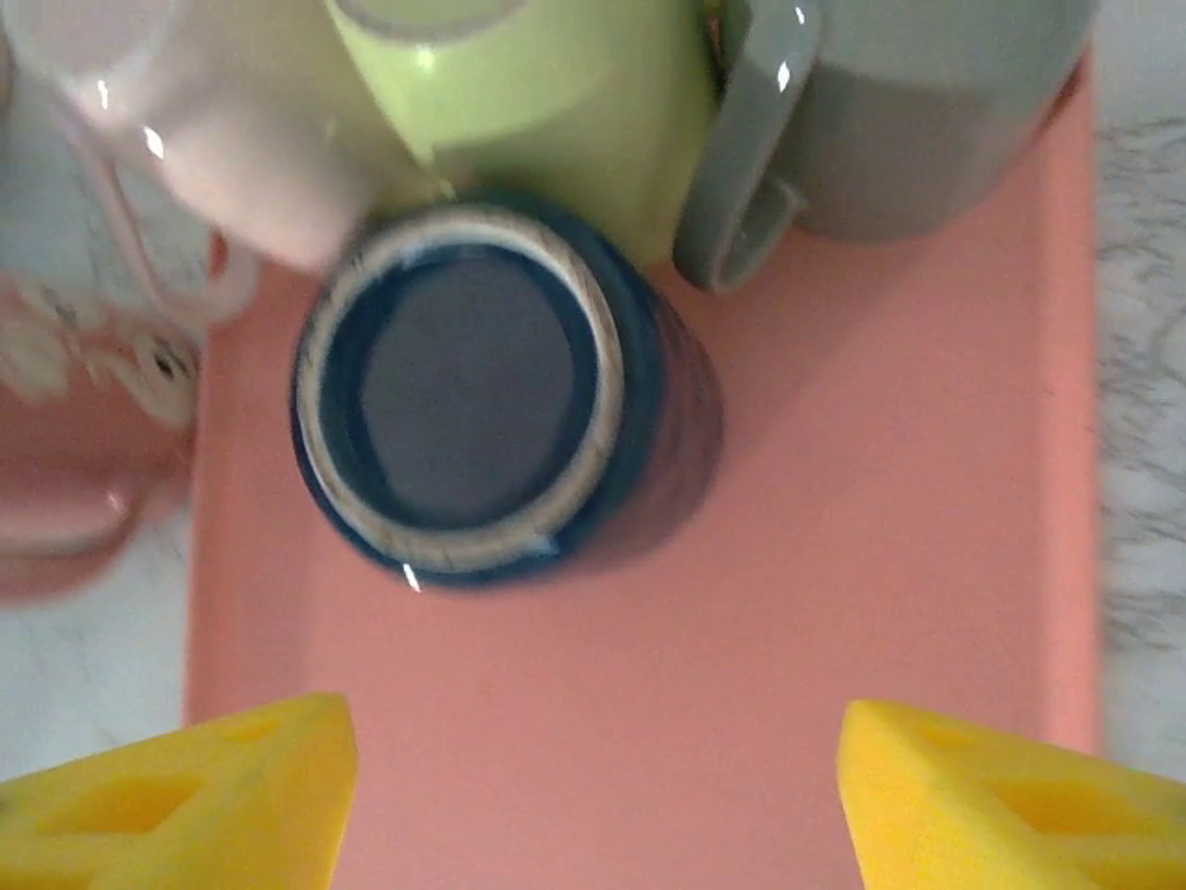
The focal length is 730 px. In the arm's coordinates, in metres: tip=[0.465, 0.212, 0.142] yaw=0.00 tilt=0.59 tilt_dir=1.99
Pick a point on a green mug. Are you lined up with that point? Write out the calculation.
Green mug: at (538, 93)
Where the gripper would land: (711, 621)
Gap right in the image ~ -0.020 m
Gap up in the image ~ 0.109 m
Image right, in the arm's axes = (cos(yaw), sin(yaw)) = (cos(0.00), sin(0.00)) = (1.000, 0.000)
Image up, in the arm's axes = (-sin(yaw), cos(yaw)) = (0.000, 1.000)
Move = gap right * image right + gap up * image up = -0.020 * (1.000, 0.000) + 0.109 * (0.000, 1.000) = (-0.020, 0.109) m
Goal = tip + move = (0.465, 0.212) + (-0.020, 0.109) = (0.445, 0.321) m
Length of the move = sqrt((-0.020)**2 + 0.109**2) = 0.111 m
Lined up (within 0.02 m)? 0.111 >= 0.02, so no
